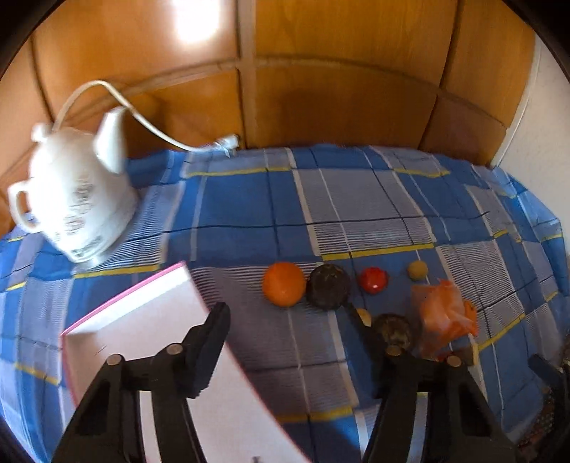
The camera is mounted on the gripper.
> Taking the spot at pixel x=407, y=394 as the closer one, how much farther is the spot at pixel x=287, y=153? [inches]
About 11.4 inches further away.
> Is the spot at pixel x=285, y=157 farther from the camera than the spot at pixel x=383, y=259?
yes
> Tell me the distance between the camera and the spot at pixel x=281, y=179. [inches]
The spot at pixel x=281, y=179 sits about 11.8 inches away.
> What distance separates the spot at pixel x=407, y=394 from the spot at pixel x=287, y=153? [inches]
Looks like 14.0 inches.
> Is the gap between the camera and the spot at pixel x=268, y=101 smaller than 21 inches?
yes
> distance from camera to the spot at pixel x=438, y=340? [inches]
I'd say 6.1 inches.
